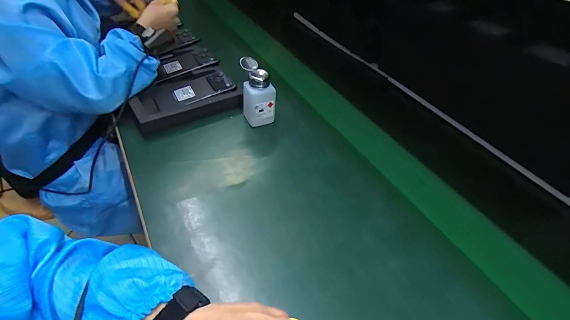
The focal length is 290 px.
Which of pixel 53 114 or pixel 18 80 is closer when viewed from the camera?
pixel 18 80

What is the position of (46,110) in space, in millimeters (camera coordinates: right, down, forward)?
(-447, -93, 546)

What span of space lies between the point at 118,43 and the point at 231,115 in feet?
0.782

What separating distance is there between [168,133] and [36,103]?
0.799 feet

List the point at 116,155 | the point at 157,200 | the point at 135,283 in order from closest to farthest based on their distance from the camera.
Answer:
the point at 135,283 → the point at 157,200 → the point at 116,155

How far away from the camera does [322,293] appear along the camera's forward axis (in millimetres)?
369

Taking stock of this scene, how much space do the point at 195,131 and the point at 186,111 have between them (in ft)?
0.133

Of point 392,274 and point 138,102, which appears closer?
point 392,274

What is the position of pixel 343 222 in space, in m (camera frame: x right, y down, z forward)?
(0.087, 0.094, 0.438)

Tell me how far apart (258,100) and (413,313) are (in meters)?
0.405

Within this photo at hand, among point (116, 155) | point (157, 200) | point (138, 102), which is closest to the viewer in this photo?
point (157, 200)

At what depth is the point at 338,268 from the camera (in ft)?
1.289

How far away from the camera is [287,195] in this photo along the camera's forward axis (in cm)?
47.1

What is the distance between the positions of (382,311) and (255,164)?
0.292 m

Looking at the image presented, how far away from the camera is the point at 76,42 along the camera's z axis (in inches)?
19.49

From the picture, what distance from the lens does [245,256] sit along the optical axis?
0.396 meters

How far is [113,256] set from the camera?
282 millimetres

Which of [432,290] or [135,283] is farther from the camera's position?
[432,290]

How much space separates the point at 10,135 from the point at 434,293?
0.807 metres

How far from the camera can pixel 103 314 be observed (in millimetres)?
242

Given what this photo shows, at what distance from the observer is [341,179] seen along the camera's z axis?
0.488 m

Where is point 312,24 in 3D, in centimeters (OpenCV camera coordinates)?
(10.9, -53.6, 114.9)

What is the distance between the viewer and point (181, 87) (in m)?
0.601
